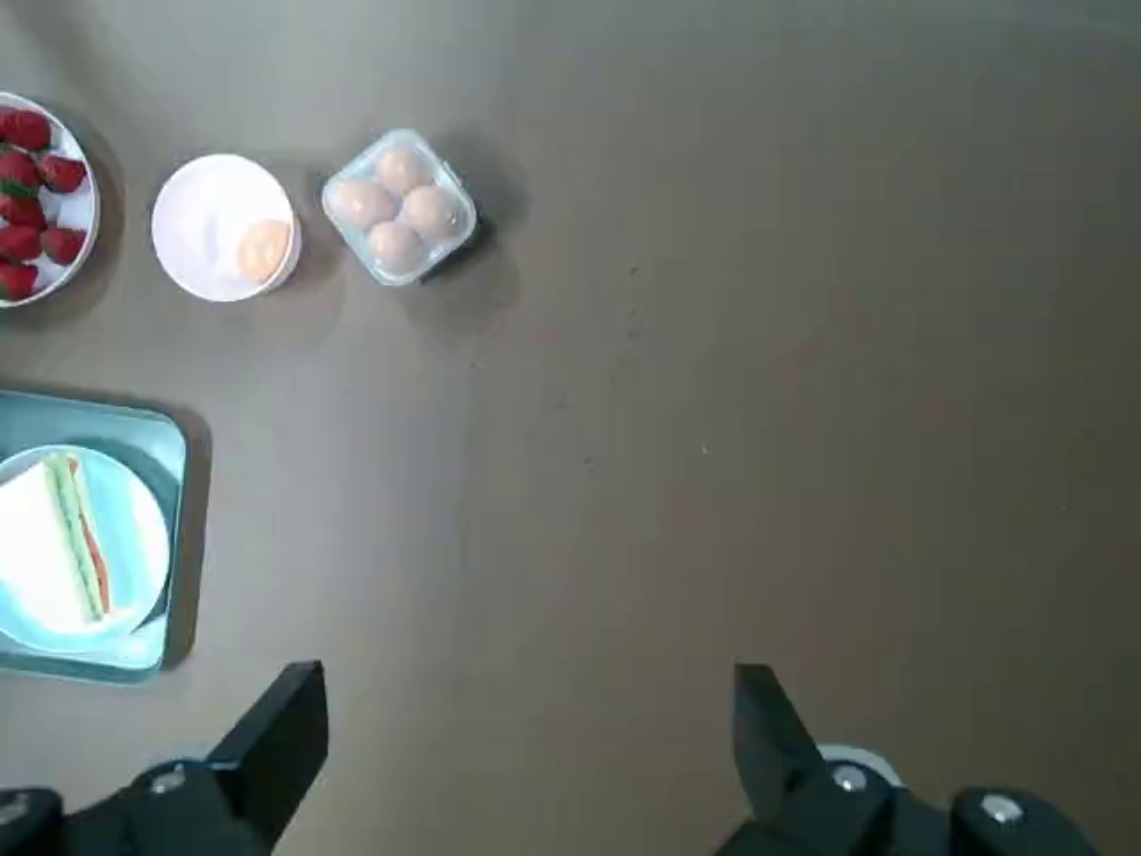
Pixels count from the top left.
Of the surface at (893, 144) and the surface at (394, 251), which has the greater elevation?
the surface at (394, 251)
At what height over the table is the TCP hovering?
0.456 m
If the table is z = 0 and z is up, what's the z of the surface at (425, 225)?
0.047 m
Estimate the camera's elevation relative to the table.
0.609 m
